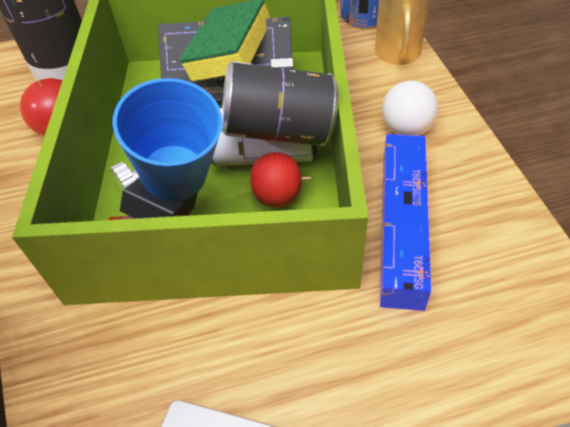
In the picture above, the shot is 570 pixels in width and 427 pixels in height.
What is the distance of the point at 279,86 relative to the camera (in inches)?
21.19

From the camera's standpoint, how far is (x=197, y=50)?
0.626 meters

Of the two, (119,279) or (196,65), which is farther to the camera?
(196,65)

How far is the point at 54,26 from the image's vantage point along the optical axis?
70.3 centimetres

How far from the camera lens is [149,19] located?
2.467ft

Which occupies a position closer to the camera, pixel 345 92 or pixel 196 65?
pixel 345 92

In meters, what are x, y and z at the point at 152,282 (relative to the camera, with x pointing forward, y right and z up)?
(0.542, -0.127, -0.066)

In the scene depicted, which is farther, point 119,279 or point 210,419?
point 119,279

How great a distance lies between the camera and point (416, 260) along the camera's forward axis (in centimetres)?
53.3

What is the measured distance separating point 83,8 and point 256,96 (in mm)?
1872

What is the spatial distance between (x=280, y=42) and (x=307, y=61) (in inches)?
4.83

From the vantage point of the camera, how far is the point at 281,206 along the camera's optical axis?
60.7 cm

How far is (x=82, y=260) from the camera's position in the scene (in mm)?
507

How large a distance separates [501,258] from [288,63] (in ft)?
1.083

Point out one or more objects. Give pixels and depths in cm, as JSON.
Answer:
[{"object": "mug", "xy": [393, 30], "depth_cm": 73.6}, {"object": "can", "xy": [279, 104], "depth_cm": 53.7}, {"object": "box", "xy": [405, 225], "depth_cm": 55.9}, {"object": "ball", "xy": [410, 108], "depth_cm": 64.0}]

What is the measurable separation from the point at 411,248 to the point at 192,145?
23.7 cm

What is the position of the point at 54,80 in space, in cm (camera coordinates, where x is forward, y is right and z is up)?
(68.9, -28.0, 16.3)

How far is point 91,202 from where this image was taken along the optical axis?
62.8 cm
